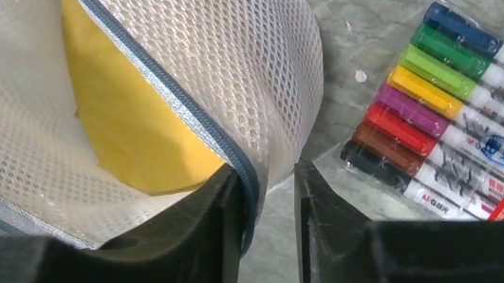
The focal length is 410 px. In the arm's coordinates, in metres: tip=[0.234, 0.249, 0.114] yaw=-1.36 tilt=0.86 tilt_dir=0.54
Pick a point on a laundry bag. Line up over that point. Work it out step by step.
Laundry bag: at (199, 9)
Spot straight below the gripper: (270, 168)
Error right in the image ~ -0.024 m
Error up in the image ~ 0.057 m
Image right, in the arm's axes = (cos(yaw), sin(yaw)) = (cos(-1.36), sin(-1.36)) = (0.209, -0.978)
Image up, in the arm's axes = (-sin(yaw), cos(yaw)) = (0.978, 0.209)
Move = error right * image right + error up * image up = -0.024 * (0.209, -0.978) + 0.057 * (0.978, 0.209) = (0.051, 0.035) m
New position = tip + move = (0.234, 0.249) + (0.051, 0.035) = (0.285, 0.284) m
Distance to move = sqrt(0.051**2 + 0.035**2) = 0.062 m
Lined up to begin with (within 0.02 m)? 0.062 >= 0.02, so no
